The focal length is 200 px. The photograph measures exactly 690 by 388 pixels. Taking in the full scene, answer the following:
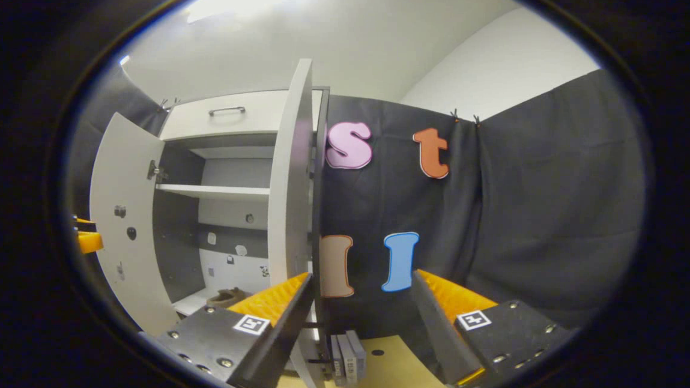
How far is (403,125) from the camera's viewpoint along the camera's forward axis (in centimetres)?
83.7

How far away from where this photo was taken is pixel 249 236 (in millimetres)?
658

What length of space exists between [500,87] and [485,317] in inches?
60.50

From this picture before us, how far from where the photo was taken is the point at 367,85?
1983mm

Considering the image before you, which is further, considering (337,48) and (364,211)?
(337,48)

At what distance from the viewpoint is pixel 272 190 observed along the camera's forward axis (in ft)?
0.545

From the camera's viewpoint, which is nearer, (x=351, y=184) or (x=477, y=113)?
(x=351, y=184)

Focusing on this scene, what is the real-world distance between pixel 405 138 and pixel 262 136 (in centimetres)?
63.4

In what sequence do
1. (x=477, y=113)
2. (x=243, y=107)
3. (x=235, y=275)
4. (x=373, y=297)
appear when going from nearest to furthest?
(x=243, y=107), (x=235, y=275), (x=373, y=297), (x=477, y=113)

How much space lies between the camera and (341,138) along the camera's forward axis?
31.06 inches

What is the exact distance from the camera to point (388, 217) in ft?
2.528

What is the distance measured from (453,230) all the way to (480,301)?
2.689ft

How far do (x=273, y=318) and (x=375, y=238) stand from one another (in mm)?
711

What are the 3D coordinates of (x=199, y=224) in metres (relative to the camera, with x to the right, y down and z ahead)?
(-0.609, 0.142, 0.626)

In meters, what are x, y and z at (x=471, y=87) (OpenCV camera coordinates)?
(0.987, -0.971, 1.072)

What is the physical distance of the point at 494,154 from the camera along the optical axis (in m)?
0.719

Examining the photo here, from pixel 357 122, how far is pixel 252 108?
20.06 inches

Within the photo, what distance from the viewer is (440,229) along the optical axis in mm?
793

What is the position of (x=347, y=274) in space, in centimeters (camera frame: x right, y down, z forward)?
(0.5, 37.2, 72.8)

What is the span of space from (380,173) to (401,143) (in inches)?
7.85

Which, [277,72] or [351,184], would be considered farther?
[277,72]

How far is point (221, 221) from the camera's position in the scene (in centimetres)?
65.1

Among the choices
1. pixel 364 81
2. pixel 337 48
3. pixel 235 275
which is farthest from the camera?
pixel 364 81
